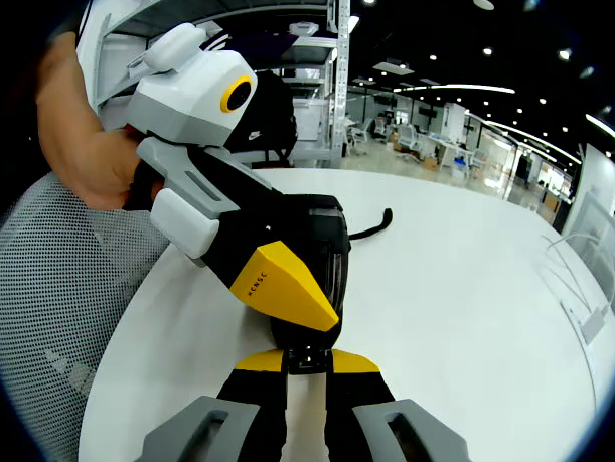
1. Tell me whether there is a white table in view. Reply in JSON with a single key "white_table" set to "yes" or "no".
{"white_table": "yes"}
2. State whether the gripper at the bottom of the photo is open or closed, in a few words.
Mostly closed, with a narrow gap
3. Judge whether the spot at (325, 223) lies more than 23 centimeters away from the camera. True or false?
False
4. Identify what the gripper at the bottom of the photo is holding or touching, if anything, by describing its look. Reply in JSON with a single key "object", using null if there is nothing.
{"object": "black object"}
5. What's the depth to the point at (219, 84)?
9.1 centimeters
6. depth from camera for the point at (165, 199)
7.9 centimeters
